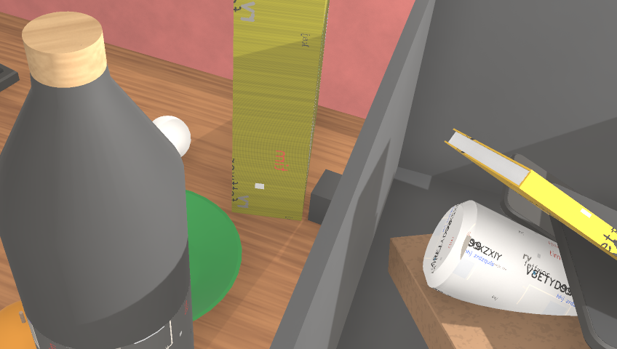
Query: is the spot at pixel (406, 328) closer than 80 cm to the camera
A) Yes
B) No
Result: A)
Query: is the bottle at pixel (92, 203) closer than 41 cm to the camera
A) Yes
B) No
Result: A)
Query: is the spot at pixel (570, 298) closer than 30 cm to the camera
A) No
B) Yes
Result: A)
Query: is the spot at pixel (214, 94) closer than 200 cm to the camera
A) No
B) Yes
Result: B)
